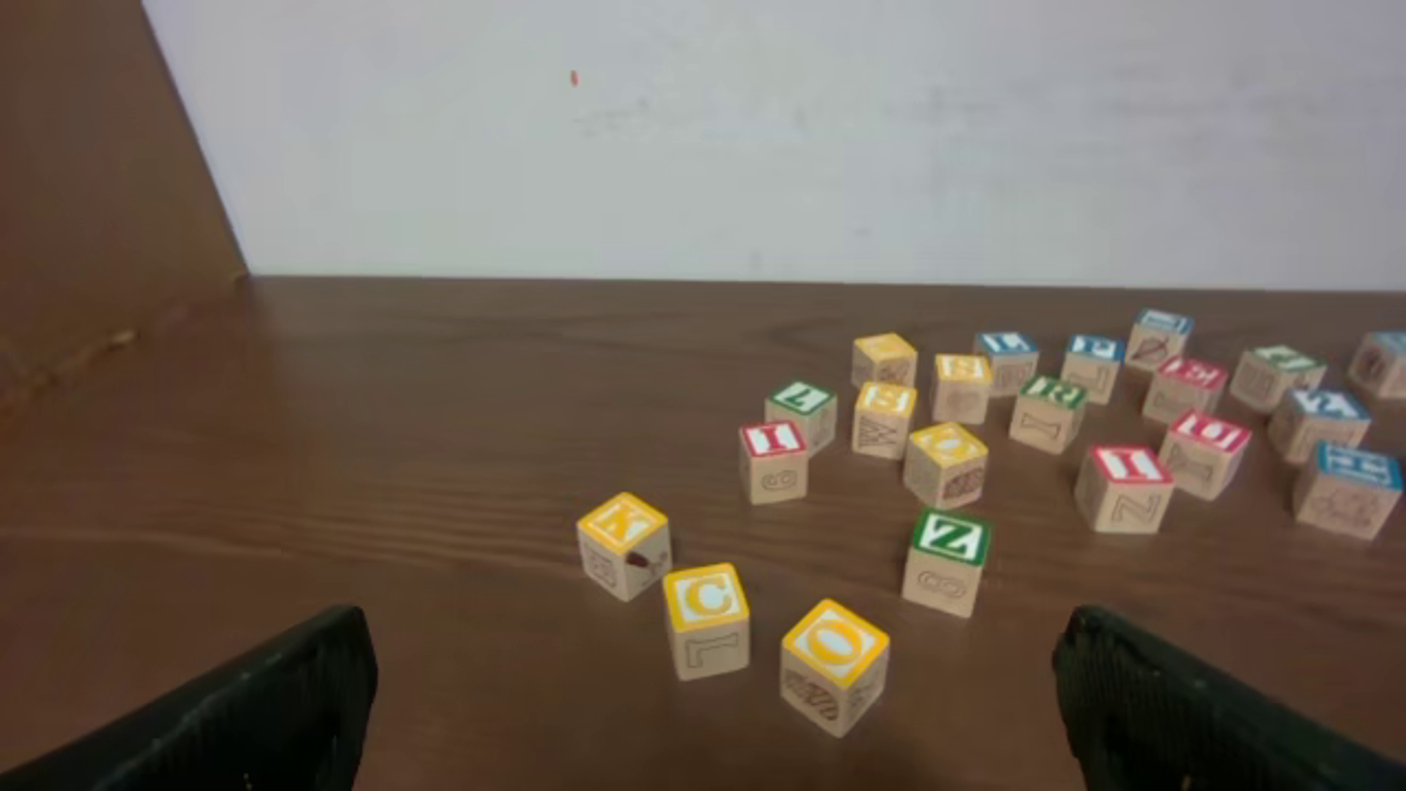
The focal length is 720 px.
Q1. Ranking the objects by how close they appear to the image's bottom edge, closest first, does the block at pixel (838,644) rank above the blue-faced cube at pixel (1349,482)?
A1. yes

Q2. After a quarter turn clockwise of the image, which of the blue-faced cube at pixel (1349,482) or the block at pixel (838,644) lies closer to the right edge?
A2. the blue-faced cube

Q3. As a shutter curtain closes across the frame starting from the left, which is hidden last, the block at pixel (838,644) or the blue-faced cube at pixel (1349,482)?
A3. the blue-faced cube

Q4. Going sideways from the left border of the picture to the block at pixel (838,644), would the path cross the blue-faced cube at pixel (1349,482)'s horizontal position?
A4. no

